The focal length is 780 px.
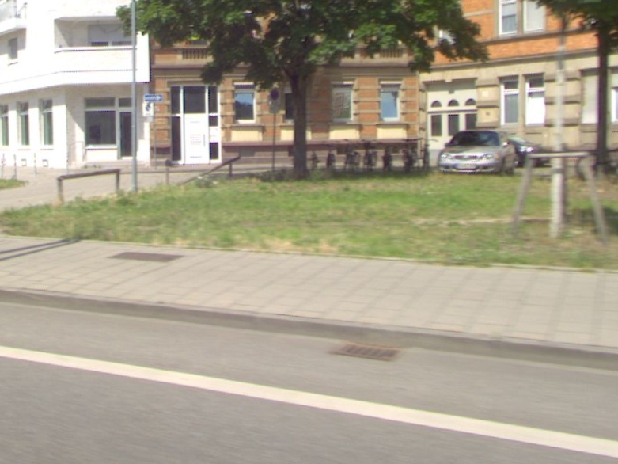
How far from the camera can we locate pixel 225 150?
36.2 metres

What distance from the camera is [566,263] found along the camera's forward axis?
9270 mm

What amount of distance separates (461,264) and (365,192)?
962 centimetres

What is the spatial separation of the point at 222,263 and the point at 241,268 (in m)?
0.45

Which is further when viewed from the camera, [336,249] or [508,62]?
[508,62]

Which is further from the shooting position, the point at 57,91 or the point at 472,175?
the point at 57,91

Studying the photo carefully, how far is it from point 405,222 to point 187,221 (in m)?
3.61

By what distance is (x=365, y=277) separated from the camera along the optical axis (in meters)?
8.59

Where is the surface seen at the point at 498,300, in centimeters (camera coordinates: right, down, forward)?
(167, 58, 764)

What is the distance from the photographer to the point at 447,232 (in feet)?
39.9

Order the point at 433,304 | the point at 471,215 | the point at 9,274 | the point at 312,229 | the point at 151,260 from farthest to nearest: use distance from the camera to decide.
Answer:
1. the point at 471,215
2. the point at 312,229
3. the point at 151,260
4. the point at 9,274
5. the point at 433,304

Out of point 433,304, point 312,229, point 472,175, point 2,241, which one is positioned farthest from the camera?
point 472,175

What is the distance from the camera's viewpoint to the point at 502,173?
21793mm

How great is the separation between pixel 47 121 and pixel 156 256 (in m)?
30.3

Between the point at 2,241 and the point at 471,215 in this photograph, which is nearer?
the point at 2,241

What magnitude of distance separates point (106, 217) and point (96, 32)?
2397 cm

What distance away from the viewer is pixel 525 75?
3521cm

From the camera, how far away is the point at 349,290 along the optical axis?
798 cm

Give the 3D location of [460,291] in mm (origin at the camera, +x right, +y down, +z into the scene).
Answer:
(1418, 539, 8067)

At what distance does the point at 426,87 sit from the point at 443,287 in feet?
105

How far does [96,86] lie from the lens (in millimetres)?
35368

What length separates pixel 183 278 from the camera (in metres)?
8.55

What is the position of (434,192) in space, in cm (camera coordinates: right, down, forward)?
(267, -88, 1799)
